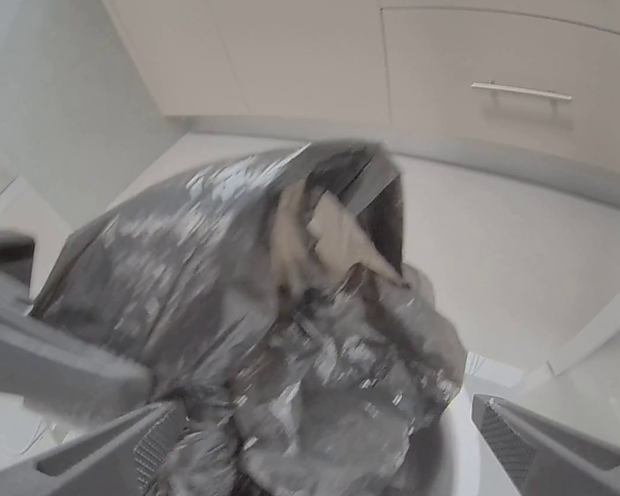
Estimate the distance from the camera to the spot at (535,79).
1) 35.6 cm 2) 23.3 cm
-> 1) 35.6 cm
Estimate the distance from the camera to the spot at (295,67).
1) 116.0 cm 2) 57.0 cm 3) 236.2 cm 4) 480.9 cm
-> 2) 57.0 cm
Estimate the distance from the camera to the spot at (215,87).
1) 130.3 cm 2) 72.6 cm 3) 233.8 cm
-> 2) 72.6 cm
